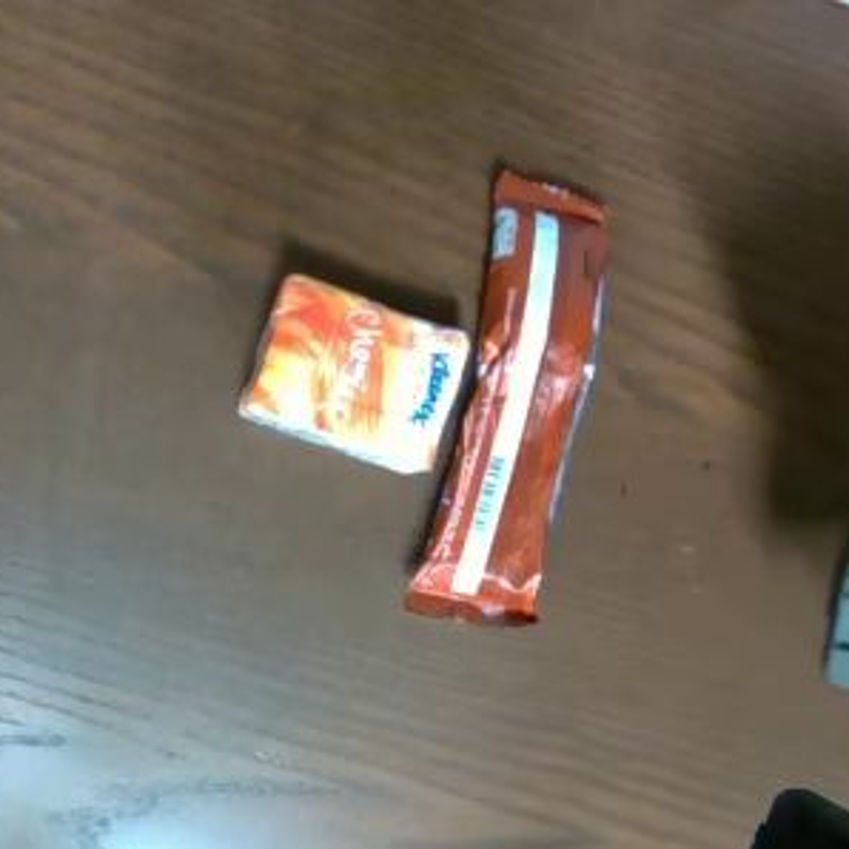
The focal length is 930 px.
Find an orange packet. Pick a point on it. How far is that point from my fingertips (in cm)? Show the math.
Where the fingertips would meet: at (297, 842), depth ≈ 9.5 cm
Orange packet: at (480, 574), depth ≈ 34.8 cm
Ahead = object depth - fingertip depth = 34.8 - 9.5 = 25.3 cm
Right of the fingertips ≈ 6.6 cm
Down from the fingertips ≈ -1.2 cm
Straight-line distance = √(ahead² + right² + down²) = √(25.3² + 6.6² + (-1.2)²) = 26.2 cm
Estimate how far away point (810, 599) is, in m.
0.40
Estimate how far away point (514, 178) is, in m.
0.36
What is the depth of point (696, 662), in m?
0.39
